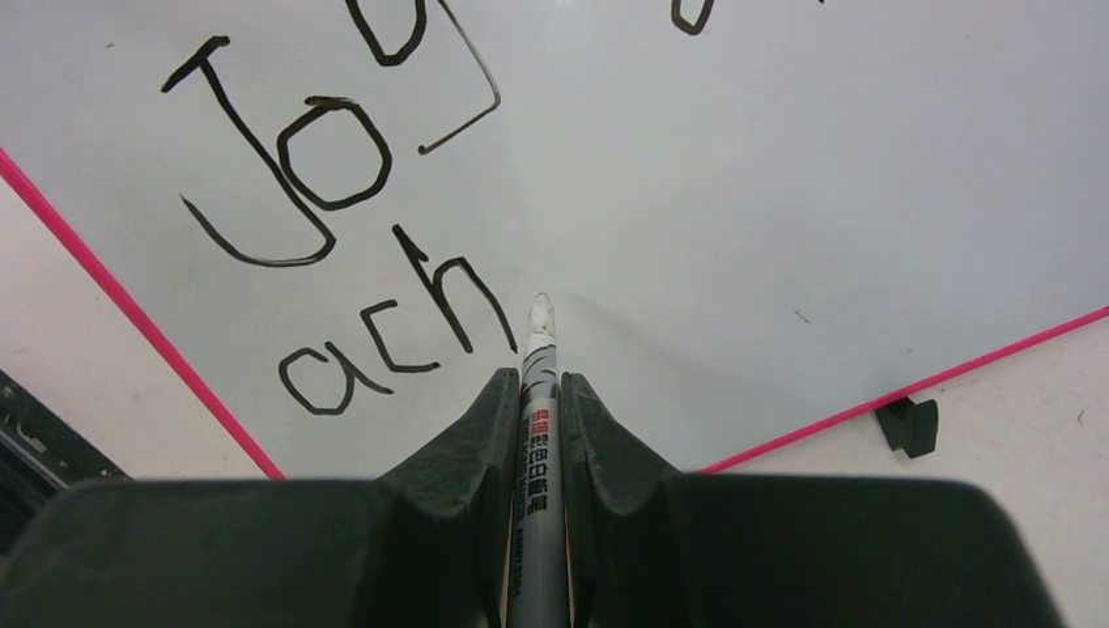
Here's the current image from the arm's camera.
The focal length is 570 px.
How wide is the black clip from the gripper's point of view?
approx. 2.8 cm
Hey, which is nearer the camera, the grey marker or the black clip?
the grey marker
